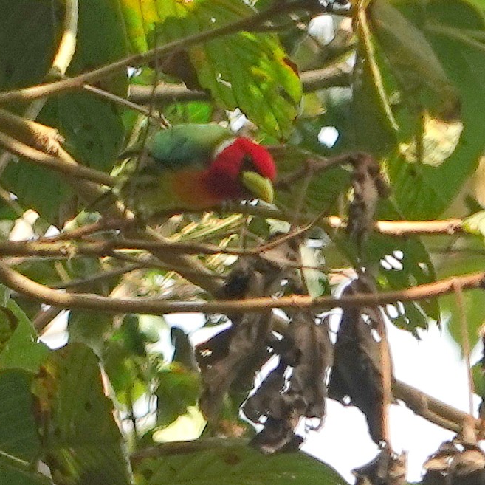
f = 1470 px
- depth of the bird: 4.1 feet
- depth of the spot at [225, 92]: 4.3 feet
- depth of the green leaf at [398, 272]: 4.2 feet
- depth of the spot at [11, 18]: 4.4 feet
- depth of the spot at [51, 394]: 3.6 feet
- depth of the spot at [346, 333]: 3.4 feet
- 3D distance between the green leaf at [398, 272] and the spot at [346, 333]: 0.8 feet
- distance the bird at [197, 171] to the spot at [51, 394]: 0.8 feet
